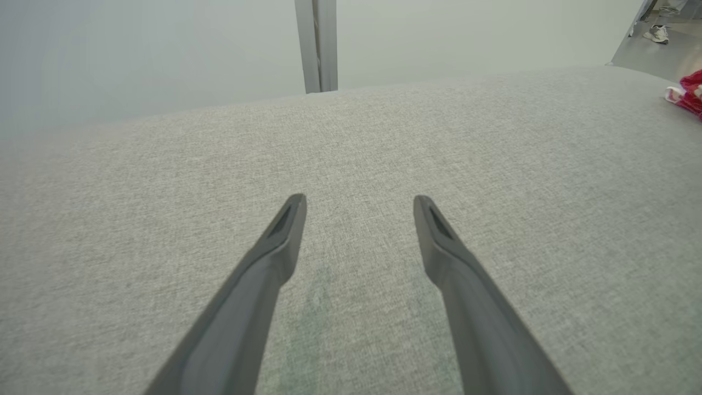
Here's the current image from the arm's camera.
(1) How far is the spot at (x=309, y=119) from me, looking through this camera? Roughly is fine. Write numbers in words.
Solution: twenty-four centimetres
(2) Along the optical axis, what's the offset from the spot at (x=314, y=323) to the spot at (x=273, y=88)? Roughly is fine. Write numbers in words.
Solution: forty-four centimetres
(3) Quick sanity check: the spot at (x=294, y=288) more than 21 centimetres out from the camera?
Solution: no
